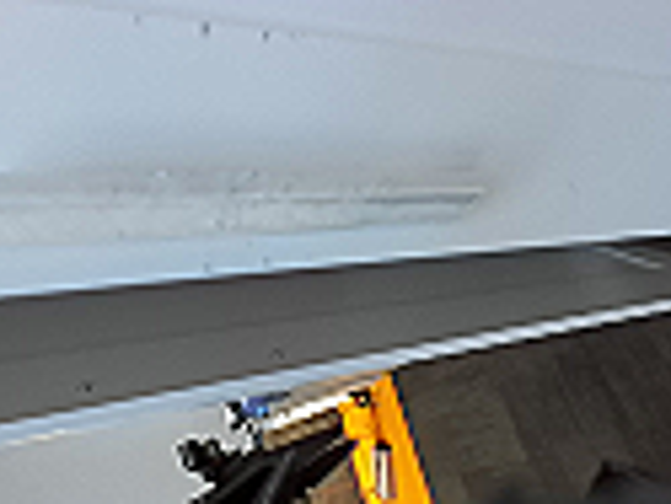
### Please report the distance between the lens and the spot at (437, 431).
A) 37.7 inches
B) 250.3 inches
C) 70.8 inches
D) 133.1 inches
C)

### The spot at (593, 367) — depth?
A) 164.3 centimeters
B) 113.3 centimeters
B)

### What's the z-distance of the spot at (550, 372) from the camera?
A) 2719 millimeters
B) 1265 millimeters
B)

